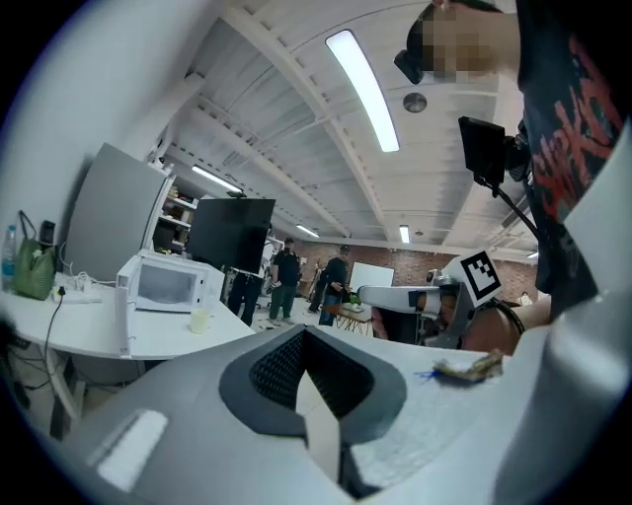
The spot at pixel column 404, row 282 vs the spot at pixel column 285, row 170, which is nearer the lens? spot at pixel column 285, row 170
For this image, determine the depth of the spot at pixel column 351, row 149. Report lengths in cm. 188
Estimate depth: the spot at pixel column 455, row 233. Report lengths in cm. 319
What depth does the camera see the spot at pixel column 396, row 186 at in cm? 255
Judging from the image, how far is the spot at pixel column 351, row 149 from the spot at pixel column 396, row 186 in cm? 126
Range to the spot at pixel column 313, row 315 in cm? 388
